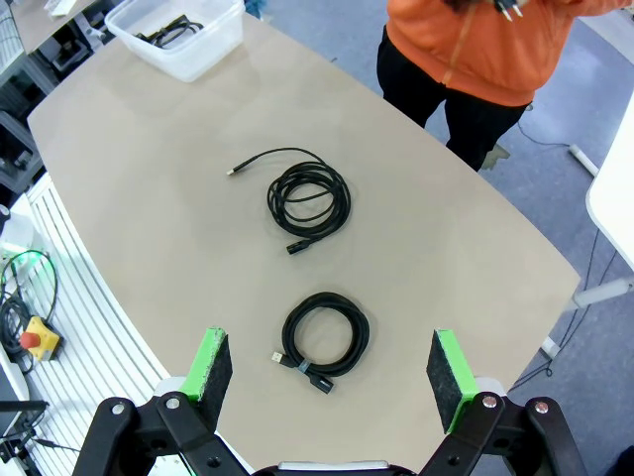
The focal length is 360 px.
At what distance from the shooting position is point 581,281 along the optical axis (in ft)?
4.511

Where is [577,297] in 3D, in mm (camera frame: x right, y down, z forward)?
(806, 157, 917)

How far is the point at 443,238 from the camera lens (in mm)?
550

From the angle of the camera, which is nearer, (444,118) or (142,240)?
(142,240)

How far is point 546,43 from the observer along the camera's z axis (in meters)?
0.476

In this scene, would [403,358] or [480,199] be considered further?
[480,199]

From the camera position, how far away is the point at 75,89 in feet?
2.309

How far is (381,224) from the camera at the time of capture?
1.842 ft

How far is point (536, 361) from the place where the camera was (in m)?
1.292

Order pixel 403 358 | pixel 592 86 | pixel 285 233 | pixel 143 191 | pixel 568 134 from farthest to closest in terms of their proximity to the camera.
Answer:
pixel 592 86 → pixel 568 134 → pixel 143 191 → pixel 285 233 → pixel 403 358

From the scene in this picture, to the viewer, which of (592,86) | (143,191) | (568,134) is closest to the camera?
(143,191)

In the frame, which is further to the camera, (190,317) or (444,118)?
(444,118)

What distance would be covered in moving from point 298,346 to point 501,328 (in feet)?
1.036

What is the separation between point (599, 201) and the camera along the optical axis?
56.9 cm

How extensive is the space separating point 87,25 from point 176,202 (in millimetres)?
1412

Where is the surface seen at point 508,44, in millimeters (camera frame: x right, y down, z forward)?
(335, -359, 504)

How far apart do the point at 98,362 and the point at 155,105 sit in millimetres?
565

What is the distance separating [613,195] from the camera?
572 mm

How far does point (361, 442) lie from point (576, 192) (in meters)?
1.725

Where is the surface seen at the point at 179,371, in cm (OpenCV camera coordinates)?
(-21.6, 19.3, 50.6)

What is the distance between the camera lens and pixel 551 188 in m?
1.516

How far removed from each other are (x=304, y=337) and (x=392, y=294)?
0.479 feet

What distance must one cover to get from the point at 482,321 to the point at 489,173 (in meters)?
1.267
